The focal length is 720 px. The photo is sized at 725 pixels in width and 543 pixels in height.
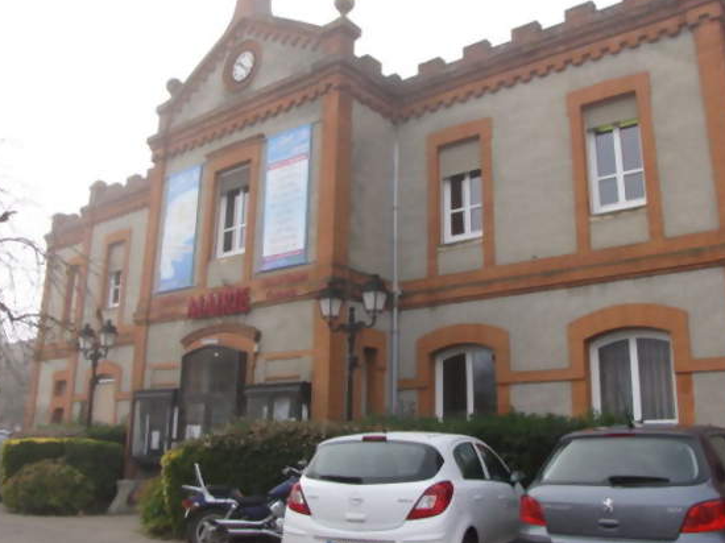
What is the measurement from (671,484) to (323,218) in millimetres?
9230

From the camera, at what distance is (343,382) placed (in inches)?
516

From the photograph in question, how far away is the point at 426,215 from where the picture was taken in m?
14.7

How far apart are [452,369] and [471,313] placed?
118 cm

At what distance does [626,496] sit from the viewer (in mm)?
5705

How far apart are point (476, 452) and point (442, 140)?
836 cm

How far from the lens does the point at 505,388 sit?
1264 centimetres

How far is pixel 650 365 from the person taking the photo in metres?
11.4

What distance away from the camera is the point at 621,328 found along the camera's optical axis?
38.5ft

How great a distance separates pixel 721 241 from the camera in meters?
10.9

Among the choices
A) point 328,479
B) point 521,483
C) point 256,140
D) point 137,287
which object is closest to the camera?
point 328,479

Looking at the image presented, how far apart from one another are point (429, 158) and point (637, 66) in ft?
14.2

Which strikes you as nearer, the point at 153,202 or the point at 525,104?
the point at 525,104

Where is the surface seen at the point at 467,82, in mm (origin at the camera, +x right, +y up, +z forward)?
(2121, 3830, 14623)

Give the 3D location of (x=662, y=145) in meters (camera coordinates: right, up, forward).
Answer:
(4.95, 2.08, 11.91)

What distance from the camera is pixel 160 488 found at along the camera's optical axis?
11526 mm

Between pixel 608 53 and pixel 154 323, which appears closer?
pixel 608 53

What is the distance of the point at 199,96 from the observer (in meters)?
17.8

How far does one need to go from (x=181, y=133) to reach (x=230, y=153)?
6.45ft

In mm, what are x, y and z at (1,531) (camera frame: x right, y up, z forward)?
(-5617, -4055, 11326)

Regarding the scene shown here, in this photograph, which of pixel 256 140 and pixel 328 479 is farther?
pixel 256 140

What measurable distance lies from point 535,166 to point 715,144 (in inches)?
123

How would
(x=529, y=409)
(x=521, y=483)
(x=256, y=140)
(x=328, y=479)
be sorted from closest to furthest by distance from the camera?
(x=328, y=479), (x=521, y=483), (x=529, y=409), (x=256, y=140)
